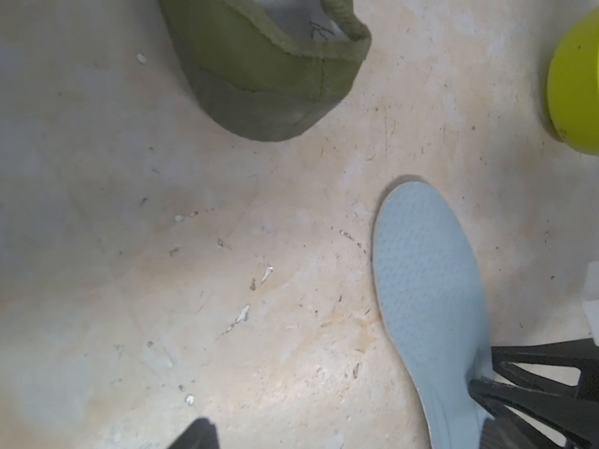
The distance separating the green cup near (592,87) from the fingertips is 254 millimeters.
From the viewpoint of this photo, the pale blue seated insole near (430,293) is 230 millimeters away.
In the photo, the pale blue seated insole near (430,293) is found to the right of the gripper.
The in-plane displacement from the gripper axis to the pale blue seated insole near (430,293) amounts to 62 millimeters to the right and 53 millimeters down.
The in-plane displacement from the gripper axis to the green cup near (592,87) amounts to 168 millimeters to the right and 59 millimeters up.
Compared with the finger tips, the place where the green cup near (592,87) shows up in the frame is higher.
